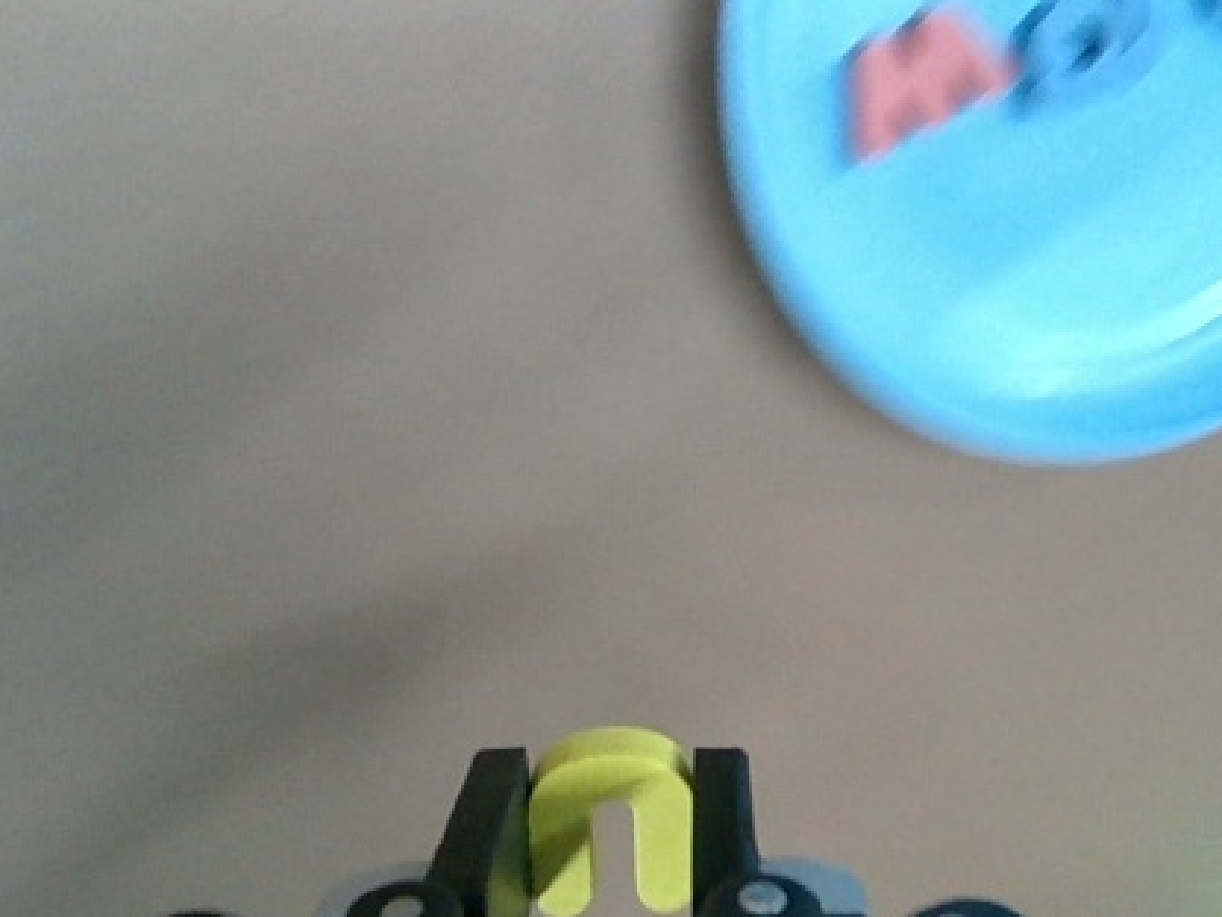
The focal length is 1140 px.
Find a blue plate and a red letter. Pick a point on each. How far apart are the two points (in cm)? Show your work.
Blue plate: pixel (1152, 60), depth: about 25.1 cm
Red letter: pixel (920, 92), depth: about 24.1 cm
Difference across the image: about 5.5 cm
Depth difference = 25.1 - 24.1 = 1.0 cm
Distance = sqrt(difference across the image^2 + depth difference^2) = sqrt(5.5^2 + 1.0^2) = 5.6 cm
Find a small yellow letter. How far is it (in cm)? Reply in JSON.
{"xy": [662, 824], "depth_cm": 14.7}
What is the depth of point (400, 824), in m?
0.298
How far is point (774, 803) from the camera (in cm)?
32.7
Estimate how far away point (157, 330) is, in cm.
23.4
